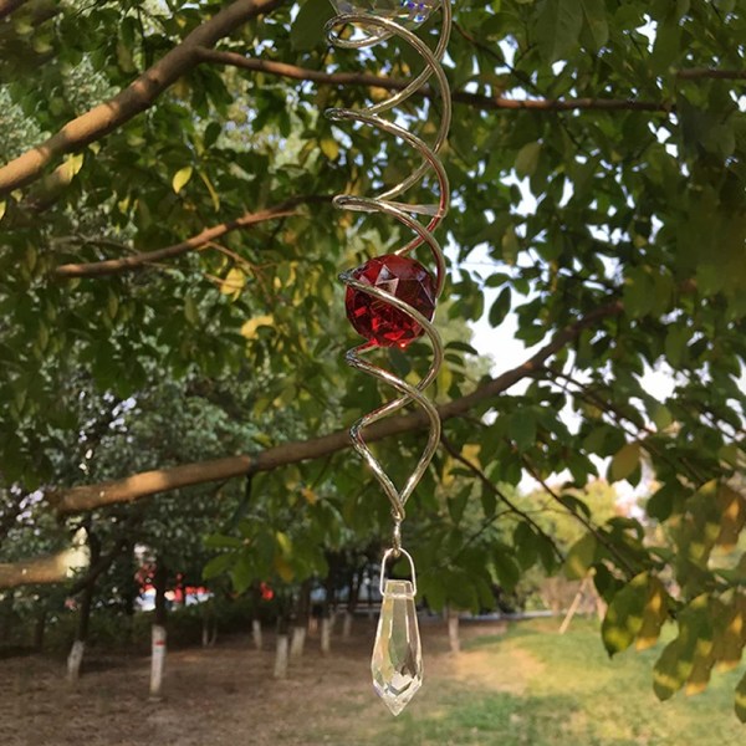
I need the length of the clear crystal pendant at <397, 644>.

5.1 cm

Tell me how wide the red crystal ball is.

3.0 cm

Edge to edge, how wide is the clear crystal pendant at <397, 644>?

1.4 cm

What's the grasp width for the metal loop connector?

1.2 cm

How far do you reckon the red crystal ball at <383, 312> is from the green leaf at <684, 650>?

44.4 cm

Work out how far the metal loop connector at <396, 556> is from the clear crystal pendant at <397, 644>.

3.5 cm

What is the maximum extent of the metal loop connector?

1.7 cm

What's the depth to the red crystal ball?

43.8 cm

